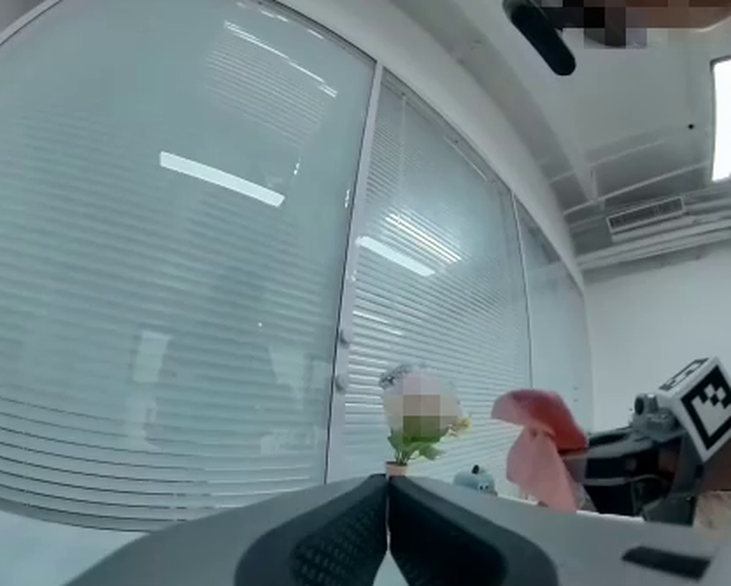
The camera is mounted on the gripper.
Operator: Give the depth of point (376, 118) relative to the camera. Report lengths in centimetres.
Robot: The camera is 86.5 cm from point (376, 118).
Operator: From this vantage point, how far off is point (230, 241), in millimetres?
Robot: 484 mm.
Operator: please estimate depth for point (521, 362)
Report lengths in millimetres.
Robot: That's 1080 mm.
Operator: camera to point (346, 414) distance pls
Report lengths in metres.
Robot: Close to 0.513 m.
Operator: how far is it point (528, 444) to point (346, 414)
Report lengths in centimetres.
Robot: I'd say 39.2 cm.
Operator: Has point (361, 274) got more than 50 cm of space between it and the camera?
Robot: Yes
